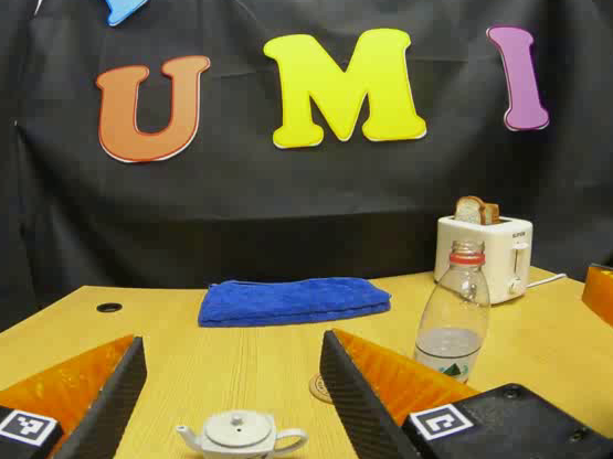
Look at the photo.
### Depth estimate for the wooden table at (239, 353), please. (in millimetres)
462 mm

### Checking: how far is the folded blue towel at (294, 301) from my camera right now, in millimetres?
585 mm

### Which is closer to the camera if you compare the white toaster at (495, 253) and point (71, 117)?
the white toaster at (495, 253)

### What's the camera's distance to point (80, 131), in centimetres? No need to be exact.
69 cm

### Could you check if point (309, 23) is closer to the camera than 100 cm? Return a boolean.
true

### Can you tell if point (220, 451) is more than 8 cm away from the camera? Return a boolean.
true

